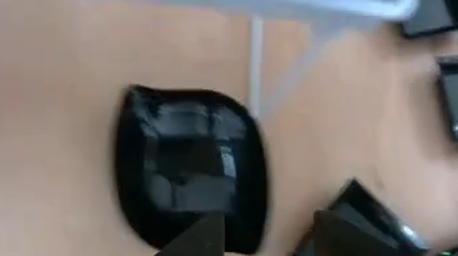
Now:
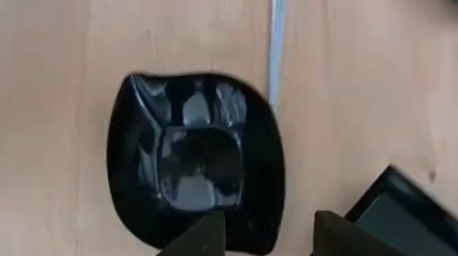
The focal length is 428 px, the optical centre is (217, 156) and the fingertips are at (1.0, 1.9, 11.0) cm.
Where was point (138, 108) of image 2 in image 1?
[138, 117]
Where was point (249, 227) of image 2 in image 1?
[239, 229]
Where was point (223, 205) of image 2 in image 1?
[217, 208]
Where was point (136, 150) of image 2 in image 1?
[136, 156]
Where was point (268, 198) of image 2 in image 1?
[255, 202]
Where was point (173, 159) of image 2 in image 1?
[170, 165]
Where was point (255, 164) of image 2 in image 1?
[244, 172]
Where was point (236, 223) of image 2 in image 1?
[231, 226]
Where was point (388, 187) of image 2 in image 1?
[350, 194]
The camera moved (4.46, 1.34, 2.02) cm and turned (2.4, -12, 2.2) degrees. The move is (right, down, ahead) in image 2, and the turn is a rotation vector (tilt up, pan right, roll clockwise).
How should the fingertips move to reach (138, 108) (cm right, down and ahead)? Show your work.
Match in image 1: (138, 117)
Lens distortion: small
Without the rotation = (138, 117) rotated by (-2.4, 12, -2.2) degrees = (228, 137)
Shift in x = 228 − 138 = 90 px
Pixels from centre = 228 − 217 = 11 px
Depth = (focal length × move right − pixels from centre × move ahead) / shift = (428 × 4.46 − 11 × 2.02) / 90 = (1908.88 − 22.22) / 90 = 1886.66 / 90 = 21.0 cm
Right of the camera = (x − centre x) × depth / focal length = (138 − 217) × 21.0 / 428 = -3.9 cm
Down from the camera = (y − centre y) × depth / focal length = (108 − 156) × 21.0 / 428 = -2.4 cm
From the fingertips = (right, down, depth) − fingertips = (-3.9, -2.4, 21.0) − (1.0, 1.9, 11.0) = (-4.9, -4.3, 10.0) cm
Between the fingers? no
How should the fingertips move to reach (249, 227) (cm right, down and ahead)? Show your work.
Match in image 1: (239, 229)
Lens distortion: small
Without the rotation = (239, 229) rotated by (-2.4, 12, -2.2) degrees = (335, 248)
Shift in x = 335 − 249 = 86 px
Pixels from centre = 335 − 217 = 118 px
Depth = (focal length × move right − pixels from centre × move ahead) / shift = (428 × 4.46 − 118 × 2.02) / 86 = (1908.88 − 238.36) / 86 = 1670.52 / 86 = 19.4 cm
Right of the camera = (x − centre x) × depth / focal length = (249 − 217) × 19.4 / 428 = 1.5 cm
Down from the camera = (y − centre y) × depth / focal length = (227 − 156) × 19.4 / 428 = 3.2 cm
From the fingertips = (right, down, depth) − fingertips = (1.5, 3.2, 19.4) − (1.0, 1.9, 11.0) = (0.5, 1.3, 8.4) cm
Between the fingers? no
